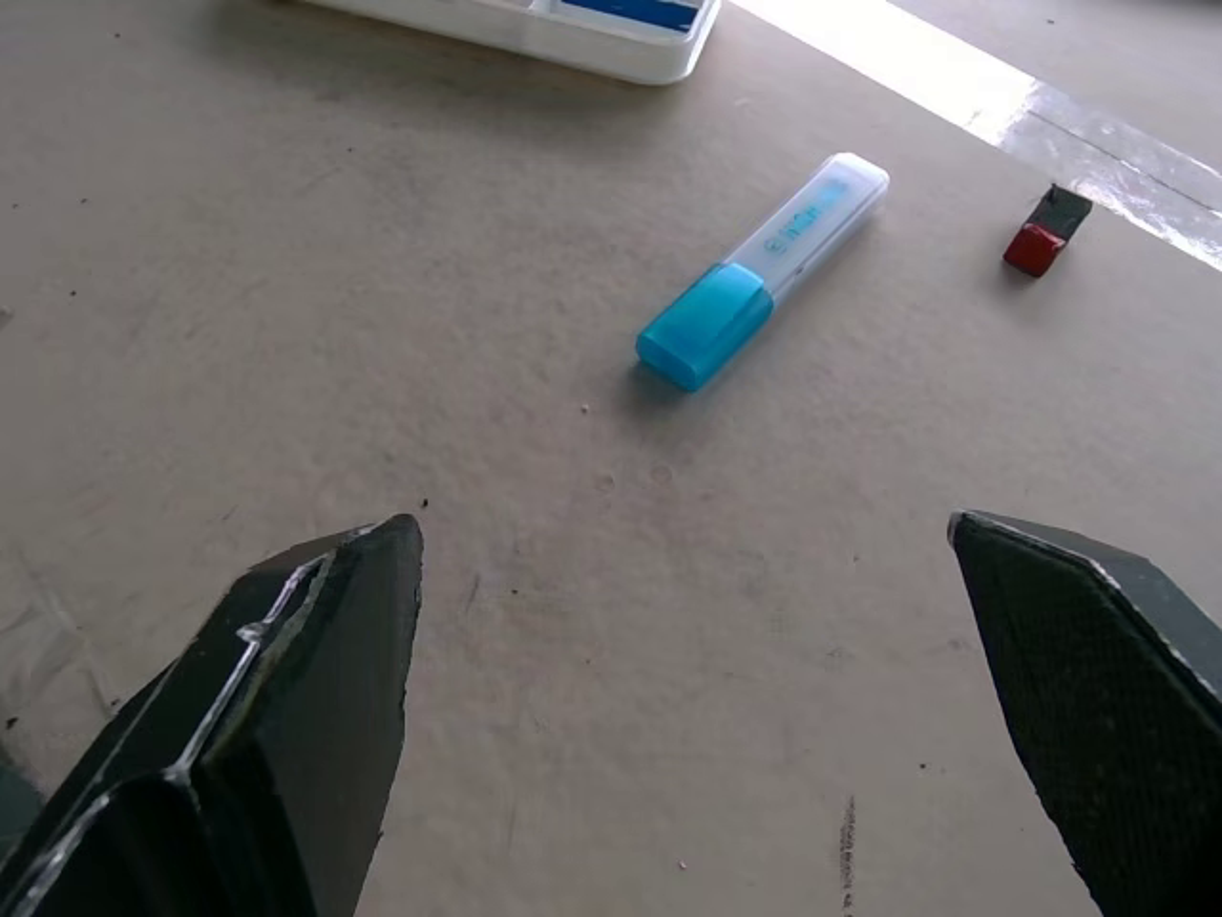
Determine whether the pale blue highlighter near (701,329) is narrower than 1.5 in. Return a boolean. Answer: true
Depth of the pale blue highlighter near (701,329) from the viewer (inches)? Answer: 8.6 in
